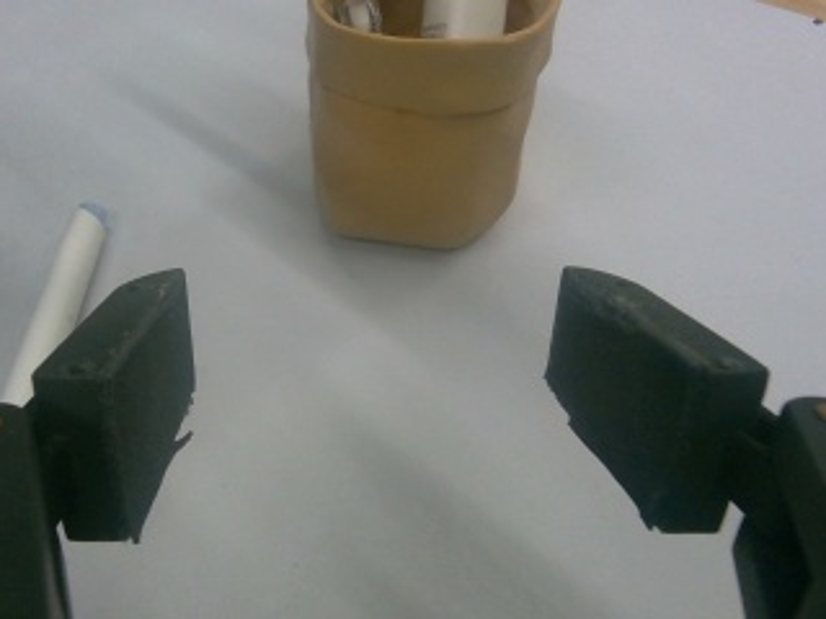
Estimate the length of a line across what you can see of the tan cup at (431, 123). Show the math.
Real span ≈ 6.1 cm
Edge pixels: (311, 123), (525, 123)
Span in pixels = 525 - 311 = 214 px
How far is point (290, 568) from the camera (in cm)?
13.4
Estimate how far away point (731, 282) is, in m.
0.183
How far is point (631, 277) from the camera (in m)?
0.185
